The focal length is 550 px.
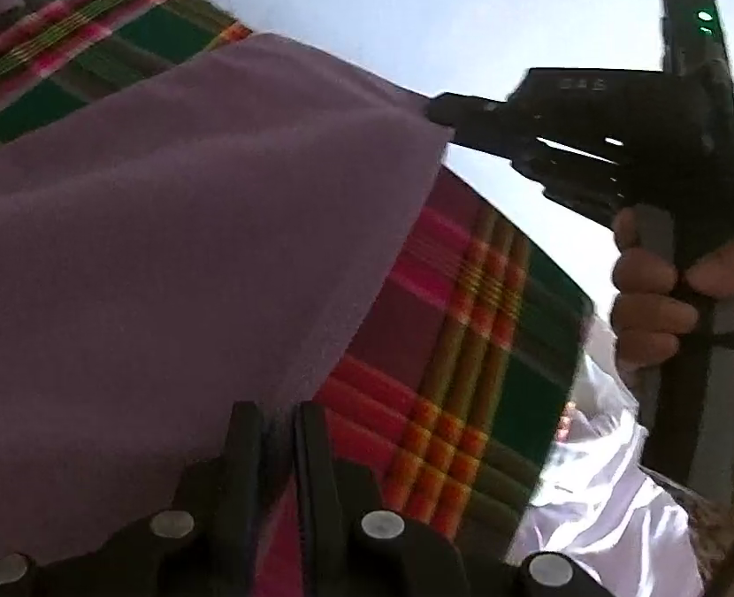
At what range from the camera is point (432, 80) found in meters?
1.17

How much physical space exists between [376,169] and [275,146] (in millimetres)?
41

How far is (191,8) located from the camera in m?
0.23

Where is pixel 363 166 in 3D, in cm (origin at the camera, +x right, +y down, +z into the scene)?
(-0.1, -5.0, 20.2)

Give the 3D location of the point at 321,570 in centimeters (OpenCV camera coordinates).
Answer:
(-0.6, 4.0, 7.3)

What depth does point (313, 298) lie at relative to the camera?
0.17 m

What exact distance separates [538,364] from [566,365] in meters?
0.02

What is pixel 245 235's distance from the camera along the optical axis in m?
0.17

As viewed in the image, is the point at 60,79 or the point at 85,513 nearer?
the point at 85,513

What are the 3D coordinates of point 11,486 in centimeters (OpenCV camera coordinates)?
(-8.0, 4.5, 10.0)

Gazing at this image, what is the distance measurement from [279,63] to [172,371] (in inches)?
6.01

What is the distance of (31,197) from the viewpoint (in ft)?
0.46

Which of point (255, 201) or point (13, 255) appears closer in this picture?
point (13, 255)

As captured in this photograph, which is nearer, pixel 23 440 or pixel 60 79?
pixel 23 440

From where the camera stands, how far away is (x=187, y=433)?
0.13m

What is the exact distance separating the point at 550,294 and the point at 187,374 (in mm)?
163

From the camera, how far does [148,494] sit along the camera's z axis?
118mm

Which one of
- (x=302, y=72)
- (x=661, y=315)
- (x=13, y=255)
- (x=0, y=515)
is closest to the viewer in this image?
(x=0, y=515)

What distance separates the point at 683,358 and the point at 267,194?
166mm

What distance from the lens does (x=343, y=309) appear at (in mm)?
169

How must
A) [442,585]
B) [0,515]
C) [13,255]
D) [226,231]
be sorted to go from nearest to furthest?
[442,585]
[0,515]
[13,255]
[226,231]

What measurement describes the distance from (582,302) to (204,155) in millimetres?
180

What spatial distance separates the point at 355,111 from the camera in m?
0.22
